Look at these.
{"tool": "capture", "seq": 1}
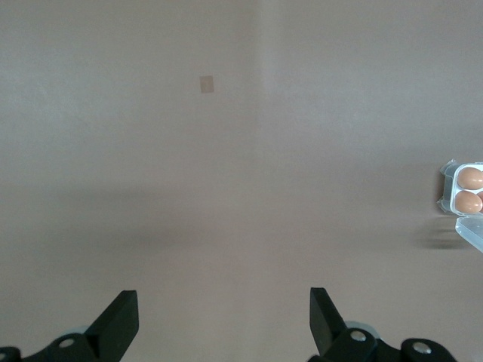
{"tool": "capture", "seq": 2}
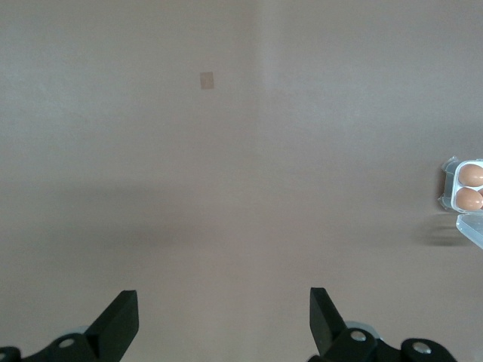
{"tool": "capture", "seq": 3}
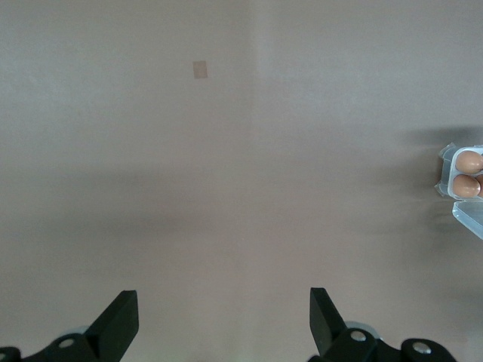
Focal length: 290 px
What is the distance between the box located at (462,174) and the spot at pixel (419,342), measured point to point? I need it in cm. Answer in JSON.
{"result_cm": 57.2}

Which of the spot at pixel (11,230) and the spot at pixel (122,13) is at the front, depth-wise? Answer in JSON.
{"result": "spot at pixel (122,13)"}

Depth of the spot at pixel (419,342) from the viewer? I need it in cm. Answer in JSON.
{"result_cm": 9.7}

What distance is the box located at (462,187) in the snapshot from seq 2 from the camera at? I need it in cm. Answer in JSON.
{"result_cm": 54.6}

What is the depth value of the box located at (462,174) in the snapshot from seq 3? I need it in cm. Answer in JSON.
{"result_cm": 54.3}

